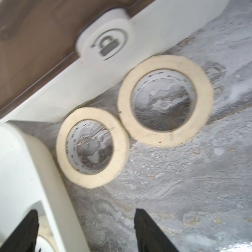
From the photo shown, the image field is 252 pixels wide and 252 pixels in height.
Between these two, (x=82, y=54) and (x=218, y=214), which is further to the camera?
(x=218, y=214)

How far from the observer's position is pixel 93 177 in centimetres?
24.3

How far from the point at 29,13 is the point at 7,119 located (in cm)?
12.9

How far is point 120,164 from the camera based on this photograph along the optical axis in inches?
9.35

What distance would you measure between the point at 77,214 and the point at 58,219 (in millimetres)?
85

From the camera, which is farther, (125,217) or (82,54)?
(125,217)

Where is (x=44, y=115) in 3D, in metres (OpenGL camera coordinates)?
(-0.125, 0.015, -0.233)

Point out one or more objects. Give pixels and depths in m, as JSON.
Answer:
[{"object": "grey marbled worktop", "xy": [244, 185], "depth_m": 0.248}]

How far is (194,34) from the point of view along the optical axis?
0.892ft

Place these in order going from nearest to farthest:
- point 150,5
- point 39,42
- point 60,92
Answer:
point 39,42 < point 150,5 < point 60,92

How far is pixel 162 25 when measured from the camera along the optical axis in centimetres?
19.4

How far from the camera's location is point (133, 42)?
0.619ft

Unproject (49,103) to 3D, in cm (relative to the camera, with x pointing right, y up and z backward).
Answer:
(-10.2, 2.9, -20.4)

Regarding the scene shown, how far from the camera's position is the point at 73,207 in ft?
0.927

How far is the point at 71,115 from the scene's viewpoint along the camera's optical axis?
0.260 m

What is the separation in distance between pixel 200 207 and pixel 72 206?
190mm

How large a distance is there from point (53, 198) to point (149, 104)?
0.193m

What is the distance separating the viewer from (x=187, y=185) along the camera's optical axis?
0.257 m
